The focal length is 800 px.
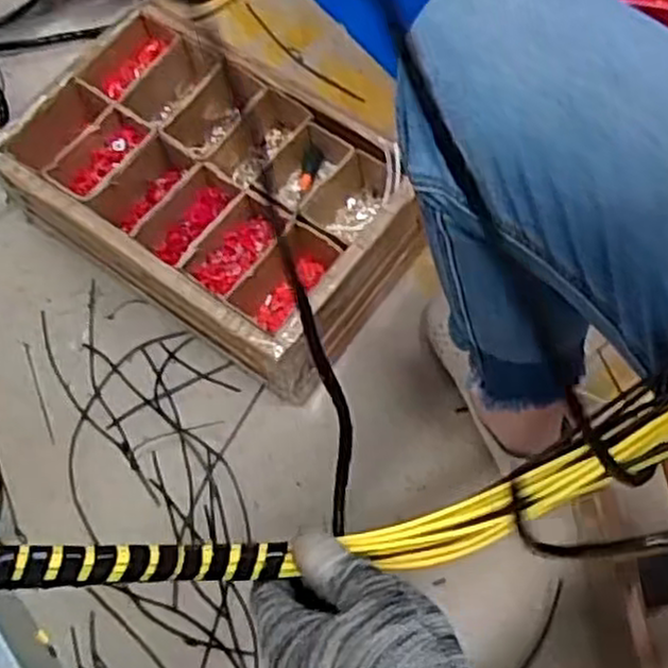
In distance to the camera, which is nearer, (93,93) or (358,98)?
(93,93)

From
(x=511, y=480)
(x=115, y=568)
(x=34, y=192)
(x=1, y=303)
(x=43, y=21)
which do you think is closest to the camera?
(x=115, y=568)

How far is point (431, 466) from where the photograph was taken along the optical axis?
0.776m

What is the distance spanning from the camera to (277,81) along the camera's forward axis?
2.659 ft

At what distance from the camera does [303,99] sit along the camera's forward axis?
0.809 metres

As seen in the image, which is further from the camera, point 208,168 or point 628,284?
point 208,168

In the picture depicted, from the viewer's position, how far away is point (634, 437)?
0.370 meters

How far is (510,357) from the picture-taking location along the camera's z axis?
1.817ft

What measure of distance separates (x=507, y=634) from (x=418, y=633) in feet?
1.394

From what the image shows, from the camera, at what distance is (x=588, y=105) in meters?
0.392

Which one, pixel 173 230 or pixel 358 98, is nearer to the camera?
pixel 173 230

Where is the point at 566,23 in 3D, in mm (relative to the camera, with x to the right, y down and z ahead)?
(119, -158, 401)

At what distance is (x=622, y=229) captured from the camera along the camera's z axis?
15.93 inches

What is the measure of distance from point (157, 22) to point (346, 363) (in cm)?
41.2

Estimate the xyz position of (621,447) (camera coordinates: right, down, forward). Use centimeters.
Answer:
(13.6, 5.4, 37.1)

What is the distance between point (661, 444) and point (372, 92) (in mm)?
679

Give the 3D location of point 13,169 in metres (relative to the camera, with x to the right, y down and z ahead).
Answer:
(-0.314, -0.162, 0.803)

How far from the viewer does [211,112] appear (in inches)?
34.08

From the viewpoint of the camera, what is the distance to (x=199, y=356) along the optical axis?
0.835 m

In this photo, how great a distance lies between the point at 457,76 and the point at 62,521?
1.927 ft

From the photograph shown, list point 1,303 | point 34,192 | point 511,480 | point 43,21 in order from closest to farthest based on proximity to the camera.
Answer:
point 511,480
point 34,192
point 1,303
point 43,21

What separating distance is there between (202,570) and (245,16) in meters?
0.807

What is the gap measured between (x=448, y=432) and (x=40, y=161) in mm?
492
